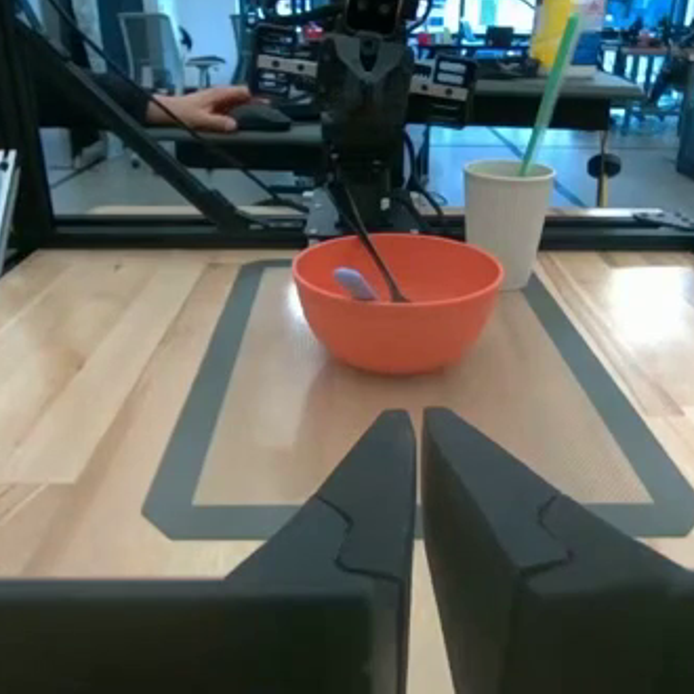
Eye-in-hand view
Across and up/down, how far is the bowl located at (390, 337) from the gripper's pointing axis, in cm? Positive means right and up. (1.1, -10.9)
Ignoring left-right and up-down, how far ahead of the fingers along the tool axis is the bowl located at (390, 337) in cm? 30.9
